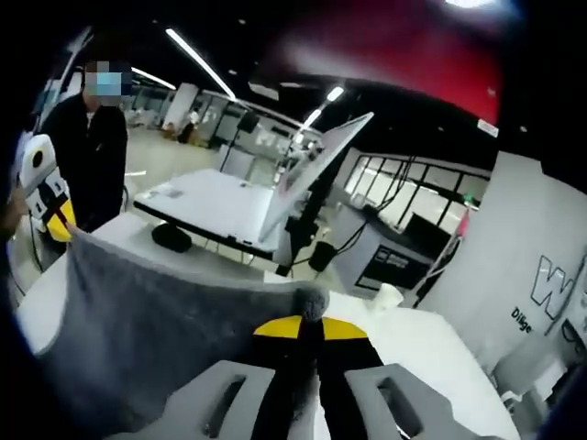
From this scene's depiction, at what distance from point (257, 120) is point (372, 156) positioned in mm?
3991

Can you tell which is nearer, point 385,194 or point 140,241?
point 140,241

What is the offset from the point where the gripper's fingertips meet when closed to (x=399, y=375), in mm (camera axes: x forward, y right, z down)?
(-81, 21, -5)

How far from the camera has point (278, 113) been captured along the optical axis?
476.8 cm

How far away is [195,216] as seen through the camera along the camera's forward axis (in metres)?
0.276

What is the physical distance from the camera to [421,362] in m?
0.338

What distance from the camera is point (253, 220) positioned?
346 millimetres

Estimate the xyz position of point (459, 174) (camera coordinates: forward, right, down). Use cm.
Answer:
(265.7, 284.4, -101.2)

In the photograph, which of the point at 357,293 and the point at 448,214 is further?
the point at 448,214

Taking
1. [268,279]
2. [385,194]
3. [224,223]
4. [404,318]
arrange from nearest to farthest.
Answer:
[224,223] → [268,279] → [404,318] → [385,194]

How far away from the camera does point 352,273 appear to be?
83.34 inches

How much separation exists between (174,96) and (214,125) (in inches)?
74.53

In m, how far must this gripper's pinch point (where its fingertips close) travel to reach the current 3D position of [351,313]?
0.368

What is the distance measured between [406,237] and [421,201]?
158.4 centimetres

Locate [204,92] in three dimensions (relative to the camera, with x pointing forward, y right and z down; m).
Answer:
(4.116, -3.011, -4.088)

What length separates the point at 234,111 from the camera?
4598 mm

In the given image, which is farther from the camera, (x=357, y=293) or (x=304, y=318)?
(x=357, y=293)

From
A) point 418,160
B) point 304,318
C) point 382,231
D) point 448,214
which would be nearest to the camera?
point 304,318

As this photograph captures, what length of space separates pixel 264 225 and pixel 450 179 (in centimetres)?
389.5

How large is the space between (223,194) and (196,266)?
165mm

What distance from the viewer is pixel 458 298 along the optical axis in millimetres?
1616

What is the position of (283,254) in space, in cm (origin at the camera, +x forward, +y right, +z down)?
(31.4, -3.5, 4.1)

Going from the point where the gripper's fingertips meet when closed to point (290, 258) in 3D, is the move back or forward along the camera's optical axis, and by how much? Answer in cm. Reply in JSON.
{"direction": "forward", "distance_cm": 19.4}

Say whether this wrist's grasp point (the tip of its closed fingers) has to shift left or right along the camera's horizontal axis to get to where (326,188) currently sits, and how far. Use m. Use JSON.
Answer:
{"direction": "right", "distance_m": 0.037}

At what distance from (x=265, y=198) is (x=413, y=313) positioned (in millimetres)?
624

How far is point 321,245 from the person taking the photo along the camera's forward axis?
2170 millimetres

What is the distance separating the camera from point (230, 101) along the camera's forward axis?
4391 mm
